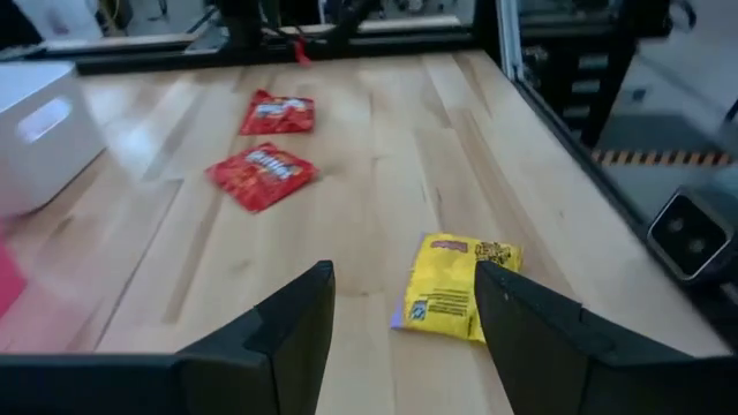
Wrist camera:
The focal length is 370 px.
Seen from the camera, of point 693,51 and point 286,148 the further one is point 693,51.
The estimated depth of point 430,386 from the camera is 19.7 cm.
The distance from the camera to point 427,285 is 22.8 cm.
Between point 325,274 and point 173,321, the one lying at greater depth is point 173,321.
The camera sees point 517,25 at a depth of 49.1 cm.
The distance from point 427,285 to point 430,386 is 5.7 cm.
